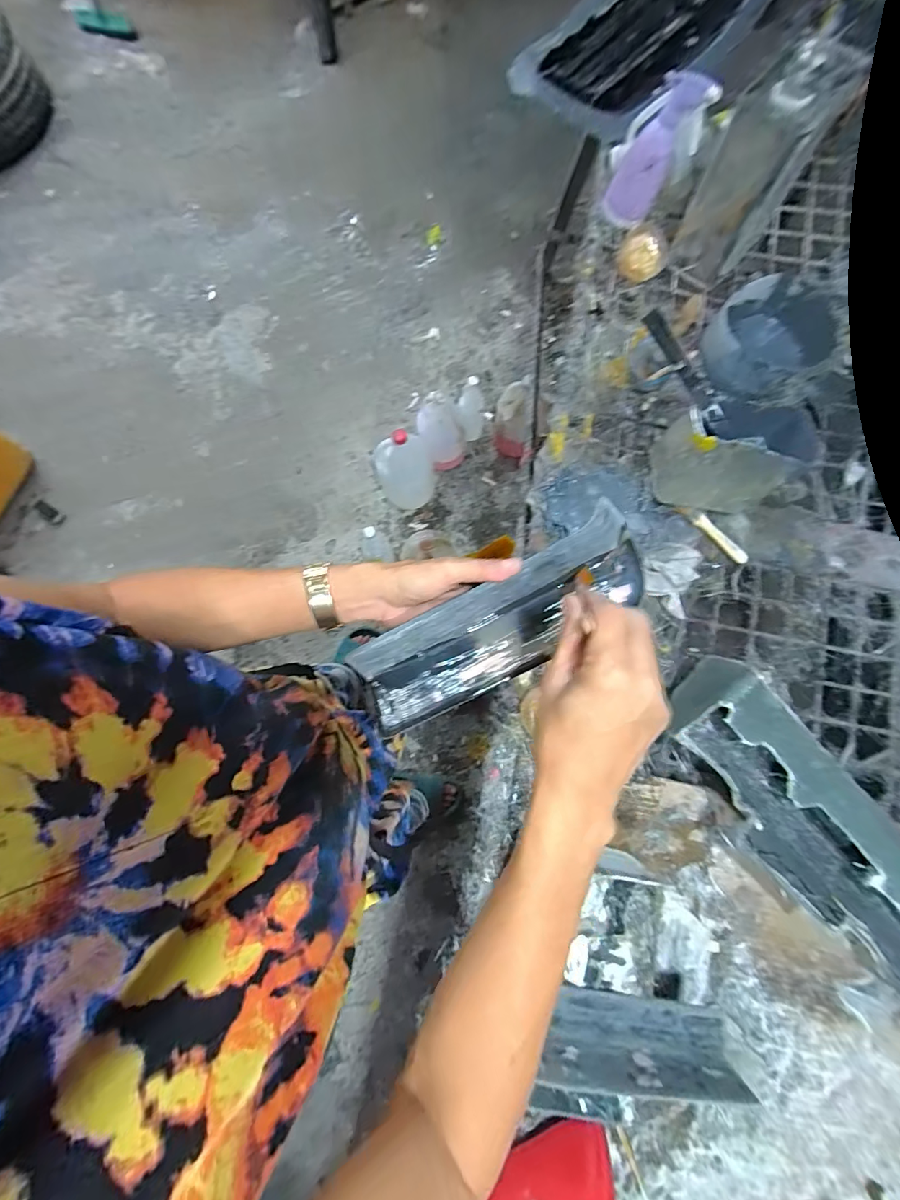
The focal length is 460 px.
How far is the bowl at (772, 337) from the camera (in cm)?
75.6
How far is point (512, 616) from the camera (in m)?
0.372
